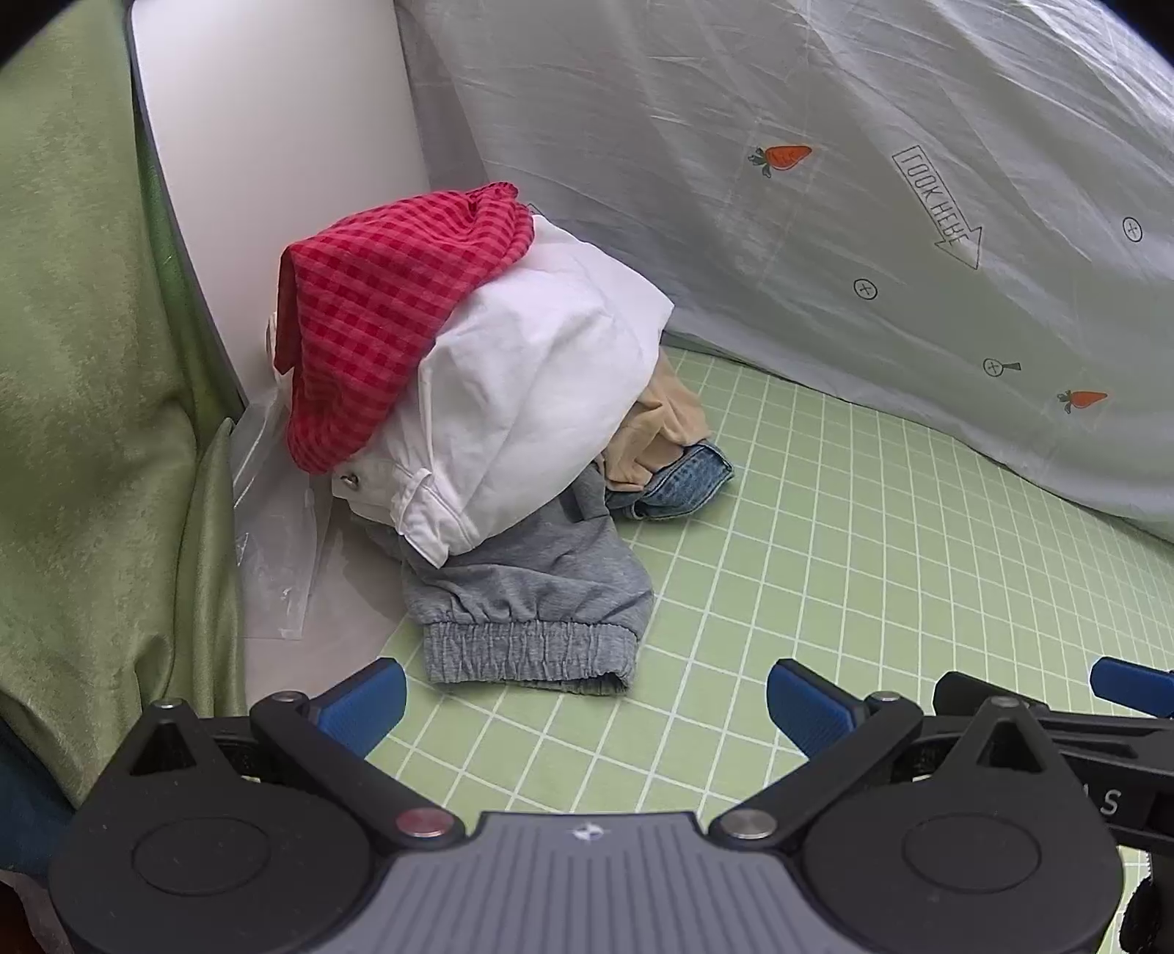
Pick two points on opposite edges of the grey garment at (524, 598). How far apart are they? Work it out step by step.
Actual size ≈ 17.0 cm
Endpoints: (420, 624), (643, 569)
Apparent size = √((643 - 420)² + (624 - 569)²) = 230 px
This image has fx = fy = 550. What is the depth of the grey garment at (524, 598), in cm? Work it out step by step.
Depth = focal length × actual size / apparent size = 550 × 17.0 / 230 = 40.7 cm
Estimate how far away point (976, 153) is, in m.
0.352
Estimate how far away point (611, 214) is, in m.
0.611
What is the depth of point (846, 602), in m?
0.427
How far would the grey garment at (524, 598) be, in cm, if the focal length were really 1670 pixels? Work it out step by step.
Depth = focal length × actual size / apparent size = 1670 × 17.0 / 230 = 123.4 cm
